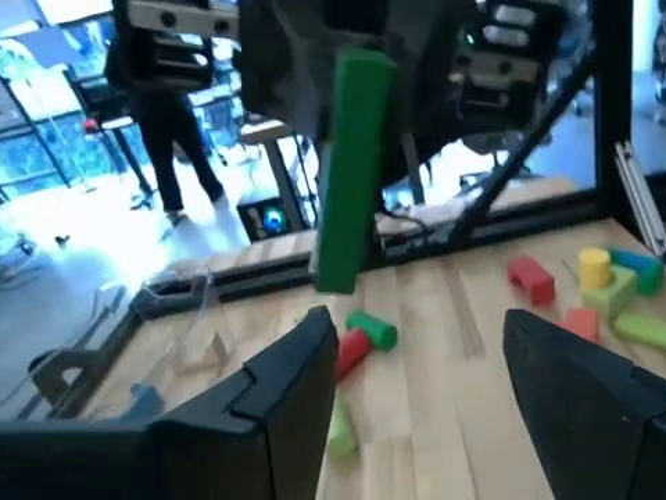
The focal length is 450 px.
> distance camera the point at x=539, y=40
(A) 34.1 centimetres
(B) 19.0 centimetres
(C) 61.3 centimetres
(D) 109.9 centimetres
B
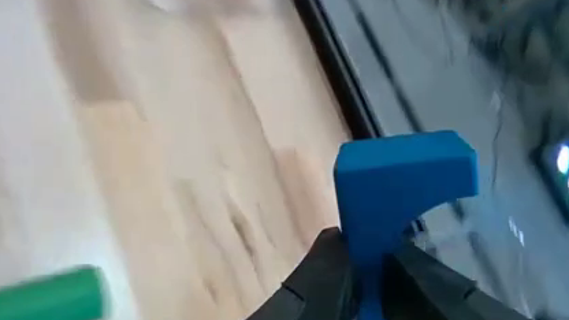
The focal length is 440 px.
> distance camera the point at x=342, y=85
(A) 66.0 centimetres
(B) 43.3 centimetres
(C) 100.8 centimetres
B
